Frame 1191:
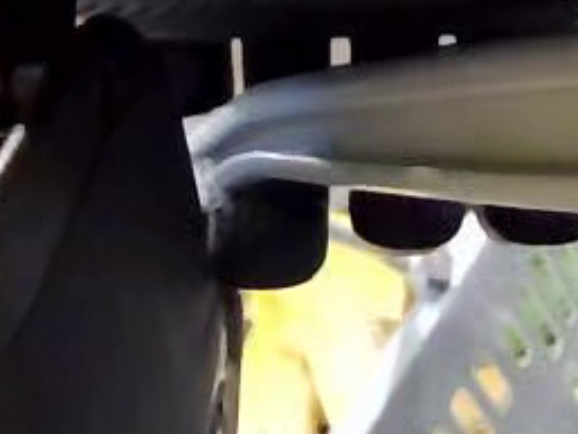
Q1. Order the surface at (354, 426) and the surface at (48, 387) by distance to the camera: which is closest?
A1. surface at (48, 387)

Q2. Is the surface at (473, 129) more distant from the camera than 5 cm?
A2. Yep

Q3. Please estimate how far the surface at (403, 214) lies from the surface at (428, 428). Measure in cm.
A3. 11.5

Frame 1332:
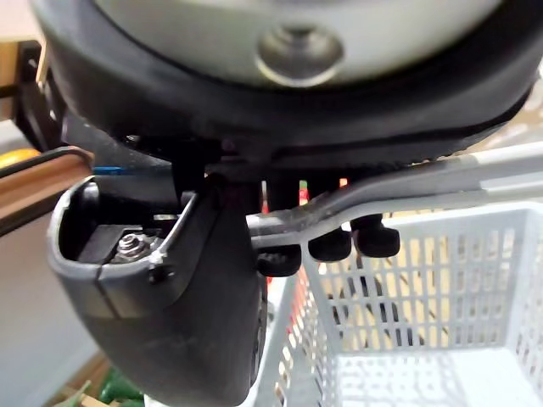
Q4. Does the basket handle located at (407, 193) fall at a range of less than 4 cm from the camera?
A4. Nope

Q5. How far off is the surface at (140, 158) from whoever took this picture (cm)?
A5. 5.8

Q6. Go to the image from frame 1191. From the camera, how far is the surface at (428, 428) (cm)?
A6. 21.4

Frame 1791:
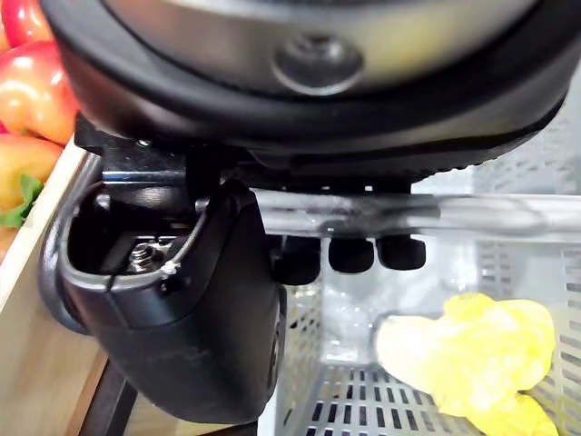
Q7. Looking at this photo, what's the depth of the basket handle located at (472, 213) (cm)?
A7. 9.3

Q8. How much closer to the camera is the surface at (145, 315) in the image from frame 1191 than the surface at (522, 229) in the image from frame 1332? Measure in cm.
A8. 17.7

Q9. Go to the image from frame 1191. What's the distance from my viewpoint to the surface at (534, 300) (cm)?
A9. 24.1

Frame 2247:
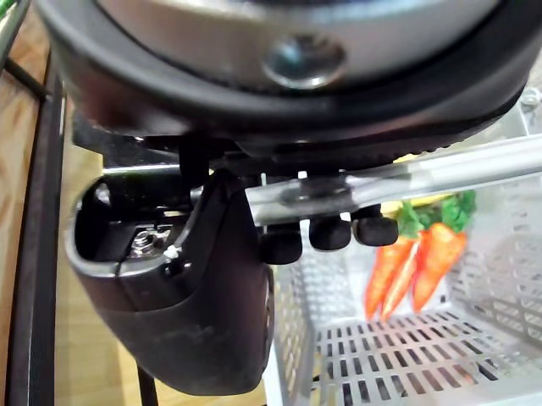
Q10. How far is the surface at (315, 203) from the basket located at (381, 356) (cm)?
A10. 26.4

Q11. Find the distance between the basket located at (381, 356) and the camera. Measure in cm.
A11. 27.8

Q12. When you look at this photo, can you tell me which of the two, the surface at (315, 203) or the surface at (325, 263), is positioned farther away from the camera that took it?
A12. surface at (325, 263)

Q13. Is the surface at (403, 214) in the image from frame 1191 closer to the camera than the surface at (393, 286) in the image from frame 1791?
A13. Yep

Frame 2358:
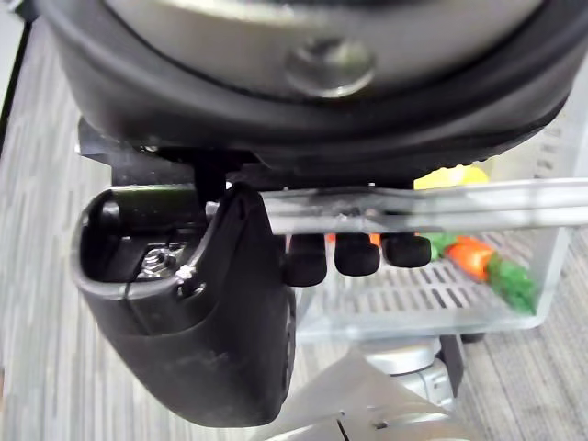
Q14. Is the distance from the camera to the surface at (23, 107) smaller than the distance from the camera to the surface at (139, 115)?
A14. Nope

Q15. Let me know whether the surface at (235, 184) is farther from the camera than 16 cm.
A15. Nope

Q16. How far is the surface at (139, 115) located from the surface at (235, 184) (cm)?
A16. 2.7

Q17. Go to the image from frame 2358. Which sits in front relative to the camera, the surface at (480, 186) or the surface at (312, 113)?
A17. surface at (312, 113)

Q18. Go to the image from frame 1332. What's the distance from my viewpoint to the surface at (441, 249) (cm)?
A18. 26.7

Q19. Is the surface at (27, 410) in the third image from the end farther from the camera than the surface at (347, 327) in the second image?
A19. Nope

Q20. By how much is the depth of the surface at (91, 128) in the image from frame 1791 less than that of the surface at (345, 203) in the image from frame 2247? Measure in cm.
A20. 3.9

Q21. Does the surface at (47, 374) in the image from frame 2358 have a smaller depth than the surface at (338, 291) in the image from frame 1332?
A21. Nope

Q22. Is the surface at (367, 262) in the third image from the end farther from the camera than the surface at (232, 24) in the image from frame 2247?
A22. Yep

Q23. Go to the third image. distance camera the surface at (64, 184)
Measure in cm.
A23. 13.1

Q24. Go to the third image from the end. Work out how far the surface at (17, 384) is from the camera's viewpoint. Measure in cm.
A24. 13.1

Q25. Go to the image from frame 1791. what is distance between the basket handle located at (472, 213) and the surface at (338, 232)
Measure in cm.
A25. 4.6

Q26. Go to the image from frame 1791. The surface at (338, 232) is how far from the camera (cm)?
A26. 10.4

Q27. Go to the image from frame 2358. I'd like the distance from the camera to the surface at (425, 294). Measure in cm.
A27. 32.7

